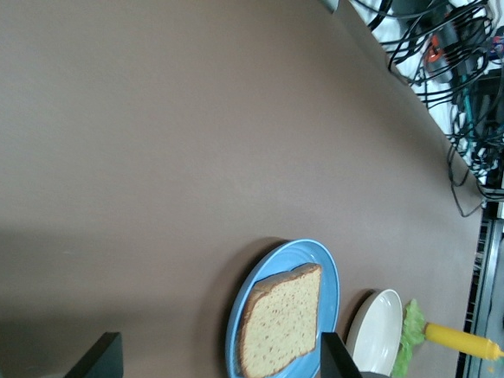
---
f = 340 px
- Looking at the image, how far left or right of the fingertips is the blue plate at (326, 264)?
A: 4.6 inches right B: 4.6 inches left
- A
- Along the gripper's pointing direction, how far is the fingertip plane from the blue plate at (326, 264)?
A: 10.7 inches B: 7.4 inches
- A
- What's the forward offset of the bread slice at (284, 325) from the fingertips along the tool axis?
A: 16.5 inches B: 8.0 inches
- B
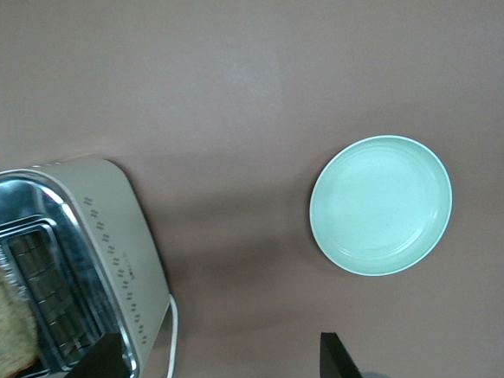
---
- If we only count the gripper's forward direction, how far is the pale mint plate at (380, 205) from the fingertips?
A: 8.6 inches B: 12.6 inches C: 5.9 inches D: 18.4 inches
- B
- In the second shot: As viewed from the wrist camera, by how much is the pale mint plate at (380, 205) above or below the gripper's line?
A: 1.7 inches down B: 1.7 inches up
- B
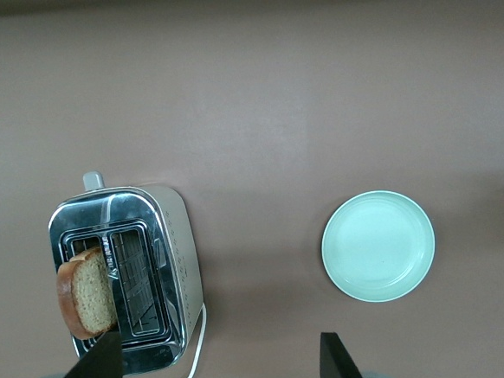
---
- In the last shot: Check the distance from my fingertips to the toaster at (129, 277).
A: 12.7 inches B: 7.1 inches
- A
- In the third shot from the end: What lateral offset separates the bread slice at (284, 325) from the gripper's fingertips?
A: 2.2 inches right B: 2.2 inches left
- A
